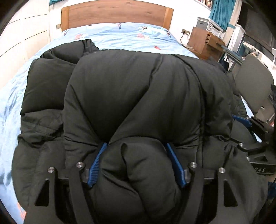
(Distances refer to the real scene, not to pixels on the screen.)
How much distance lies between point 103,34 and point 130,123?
928 mm

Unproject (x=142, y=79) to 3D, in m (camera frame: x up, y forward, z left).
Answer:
(0.031, 0.086, -0.005)

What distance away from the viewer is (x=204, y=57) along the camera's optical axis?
1.204m

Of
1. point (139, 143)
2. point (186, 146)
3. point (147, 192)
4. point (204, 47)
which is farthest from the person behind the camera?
point (204, 47)

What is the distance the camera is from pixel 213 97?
0.310 ft

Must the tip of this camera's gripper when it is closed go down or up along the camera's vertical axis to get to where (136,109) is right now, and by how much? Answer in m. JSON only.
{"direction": "up", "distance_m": 0.040}

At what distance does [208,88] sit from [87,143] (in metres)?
0.140

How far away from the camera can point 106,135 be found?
10.5 cm

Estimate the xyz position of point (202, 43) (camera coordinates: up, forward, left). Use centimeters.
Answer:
(108.6, 107.5, -97.9)

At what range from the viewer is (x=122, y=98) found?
0.285 feet

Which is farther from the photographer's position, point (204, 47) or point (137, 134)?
point (204, 47)

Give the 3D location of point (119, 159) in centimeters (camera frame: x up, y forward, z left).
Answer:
(-3.3, 7.6, 1.3)

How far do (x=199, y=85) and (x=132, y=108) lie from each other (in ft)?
0.240

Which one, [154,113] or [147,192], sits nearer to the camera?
[147,192]

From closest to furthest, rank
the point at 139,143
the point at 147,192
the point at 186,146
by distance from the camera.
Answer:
1. the point at 147,192
2. the point at 139,143
3. the point at 186,146

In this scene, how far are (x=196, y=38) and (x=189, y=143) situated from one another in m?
1.879

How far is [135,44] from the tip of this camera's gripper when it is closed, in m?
0.619

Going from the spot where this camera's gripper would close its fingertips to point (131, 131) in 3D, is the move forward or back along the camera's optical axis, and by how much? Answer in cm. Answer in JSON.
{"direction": "back", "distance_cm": 4.3}

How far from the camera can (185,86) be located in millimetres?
90

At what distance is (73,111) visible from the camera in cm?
9.4

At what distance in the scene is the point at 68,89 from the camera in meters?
0.094

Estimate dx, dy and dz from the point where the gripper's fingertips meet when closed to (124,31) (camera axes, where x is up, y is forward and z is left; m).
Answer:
(0.815, 0.607, 0.105)

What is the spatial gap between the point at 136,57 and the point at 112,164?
0.097 m

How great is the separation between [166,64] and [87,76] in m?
0.077

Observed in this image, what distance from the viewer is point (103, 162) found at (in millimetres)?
75

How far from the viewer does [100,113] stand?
93mm
